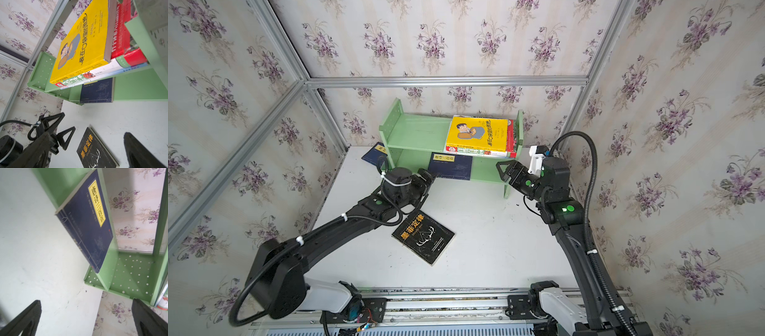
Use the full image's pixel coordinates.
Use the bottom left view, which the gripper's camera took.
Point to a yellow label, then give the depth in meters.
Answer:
[97, 203], 0.215 meters

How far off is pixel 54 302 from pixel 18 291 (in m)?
0.124

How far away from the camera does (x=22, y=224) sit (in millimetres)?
221

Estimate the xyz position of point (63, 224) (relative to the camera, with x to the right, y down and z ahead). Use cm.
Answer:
(-3.3, -4.1, 15.2)

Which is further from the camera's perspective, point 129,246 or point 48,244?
point 129,246

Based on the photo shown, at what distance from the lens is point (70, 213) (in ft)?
0.509

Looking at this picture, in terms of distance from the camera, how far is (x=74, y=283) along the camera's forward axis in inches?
15.55

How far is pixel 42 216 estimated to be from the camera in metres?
0.256

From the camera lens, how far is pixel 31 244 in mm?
241

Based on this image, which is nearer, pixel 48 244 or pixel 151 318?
pixel 151 318

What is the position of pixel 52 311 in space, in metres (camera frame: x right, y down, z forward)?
(-0.102, 0.181, 0.310)

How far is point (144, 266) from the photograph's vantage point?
1.261 ft

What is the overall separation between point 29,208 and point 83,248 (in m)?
0.161

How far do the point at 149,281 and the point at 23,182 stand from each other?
47.6 cm

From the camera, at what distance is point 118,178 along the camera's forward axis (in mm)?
386

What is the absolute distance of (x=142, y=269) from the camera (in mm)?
381

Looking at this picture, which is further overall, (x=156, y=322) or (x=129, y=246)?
(x=129, y=246)

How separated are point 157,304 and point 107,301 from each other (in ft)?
1.650
